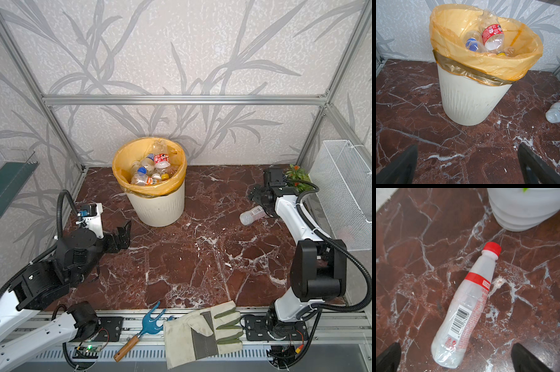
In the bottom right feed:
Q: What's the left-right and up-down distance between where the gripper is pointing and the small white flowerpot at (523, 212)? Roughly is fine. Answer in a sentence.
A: The end effector points straight at the small white flowerpot at (523, 212) after shifting 0.08 m to the right and 0.10 m up.
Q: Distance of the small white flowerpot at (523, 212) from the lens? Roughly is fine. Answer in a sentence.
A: The small white flowerpot at (523, 212) lies at roughly 0.14 m from the camera.
